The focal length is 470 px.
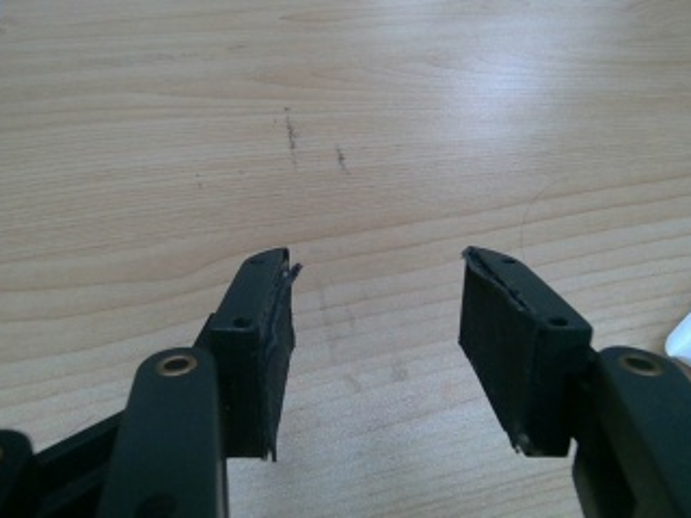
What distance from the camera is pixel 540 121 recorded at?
23.7 cm

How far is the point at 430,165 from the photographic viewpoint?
0.21 m

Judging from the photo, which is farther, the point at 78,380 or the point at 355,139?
the point at 355,139

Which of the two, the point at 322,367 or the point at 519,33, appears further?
the point at 519,33

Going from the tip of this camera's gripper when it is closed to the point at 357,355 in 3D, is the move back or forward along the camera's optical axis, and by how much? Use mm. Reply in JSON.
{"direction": "forward", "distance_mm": 49}

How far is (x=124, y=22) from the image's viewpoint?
265 mm

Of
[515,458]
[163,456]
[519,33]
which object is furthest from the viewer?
[519,33]

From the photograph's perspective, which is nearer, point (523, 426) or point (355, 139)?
point (523, 426)

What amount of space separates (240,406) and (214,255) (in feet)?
0.37

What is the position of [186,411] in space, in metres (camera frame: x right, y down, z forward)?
(-0.021, 0.020, 0.060)

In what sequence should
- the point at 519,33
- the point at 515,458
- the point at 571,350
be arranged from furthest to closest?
the point at 519,33 → the point at 515,458 → the point at 571,350

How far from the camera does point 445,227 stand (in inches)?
7.72

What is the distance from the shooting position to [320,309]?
17.1 centimetres

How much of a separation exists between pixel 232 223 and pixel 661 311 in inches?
6.67

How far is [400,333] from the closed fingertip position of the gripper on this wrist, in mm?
60

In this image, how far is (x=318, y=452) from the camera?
0.14m

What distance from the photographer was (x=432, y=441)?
0.15 metres

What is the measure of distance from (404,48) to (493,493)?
225mm

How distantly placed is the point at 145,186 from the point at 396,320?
0.12 meters

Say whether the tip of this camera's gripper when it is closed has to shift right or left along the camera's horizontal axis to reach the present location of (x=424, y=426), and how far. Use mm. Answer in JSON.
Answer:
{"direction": "right", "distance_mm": 20}

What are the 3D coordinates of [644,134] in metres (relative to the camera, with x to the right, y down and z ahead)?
(0.148, -0.061, 0.236)

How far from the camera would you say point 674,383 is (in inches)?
2.63

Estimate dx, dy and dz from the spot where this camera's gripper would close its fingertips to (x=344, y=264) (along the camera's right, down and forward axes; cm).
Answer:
(-0.6, -0.5, 6.9)

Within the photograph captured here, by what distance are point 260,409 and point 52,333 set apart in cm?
12.0

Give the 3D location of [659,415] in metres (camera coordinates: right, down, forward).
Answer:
(0.040, 0.020, 0.060)

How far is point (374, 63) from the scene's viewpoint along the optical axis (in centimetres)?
25.5

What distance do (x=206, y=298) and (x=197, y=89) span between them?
4.81 inches
